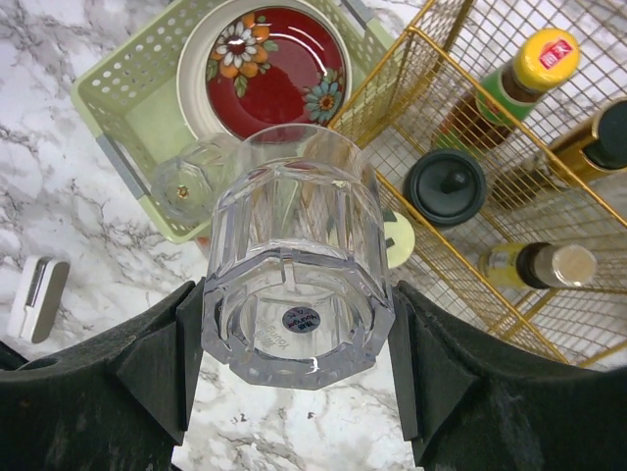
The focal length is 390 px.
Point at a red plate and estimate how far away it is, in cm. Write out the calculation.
Pixel: (275, 63)
Opposite edges: (207, 80), (343, 58)
Size in the image = √((343 − 207)² + (80 − 58)²) = 138 px
Real size ≈ 15.9 cm
Depth = focal length × real size ÷ size in the image = 390 × 15.9 ÷ 138 = 44.9 cm
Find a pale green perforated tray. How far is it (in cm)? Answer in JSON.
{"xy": [124, 98], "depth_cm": 45.4}
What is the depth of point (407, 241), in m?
0.299
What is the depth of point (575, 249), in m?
0.247
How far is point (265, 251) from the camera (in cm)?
11.3
